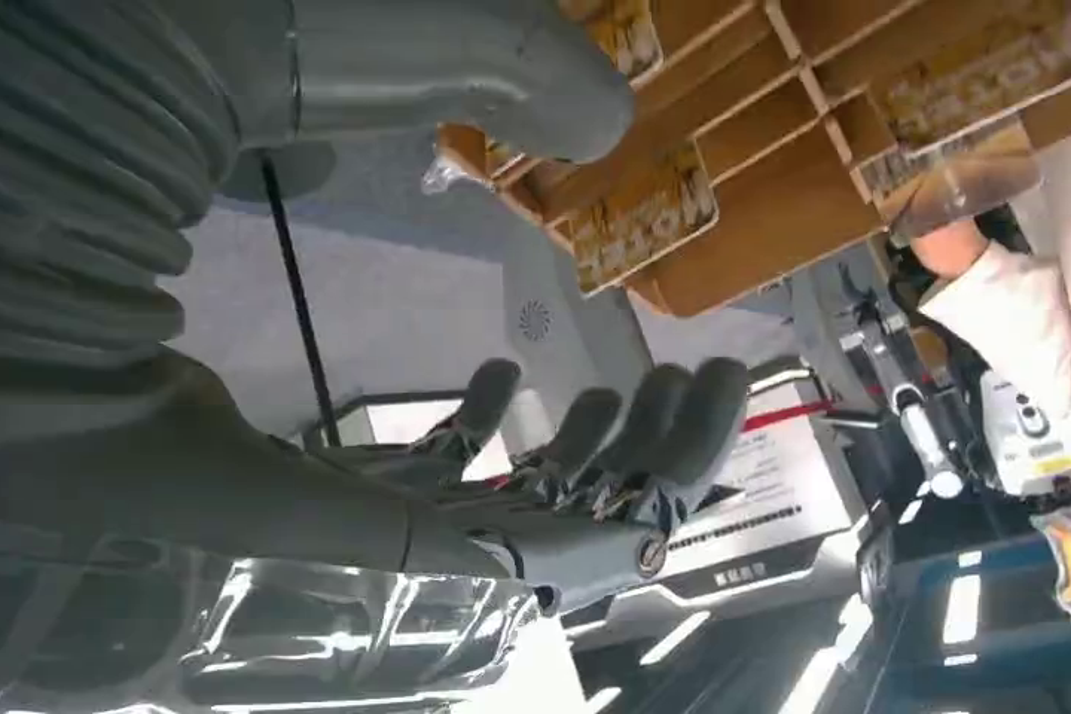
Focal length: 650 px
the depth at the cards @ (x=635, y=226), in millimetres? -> about 220mm
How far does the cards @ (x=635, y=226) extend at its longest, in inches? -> about 2.1in
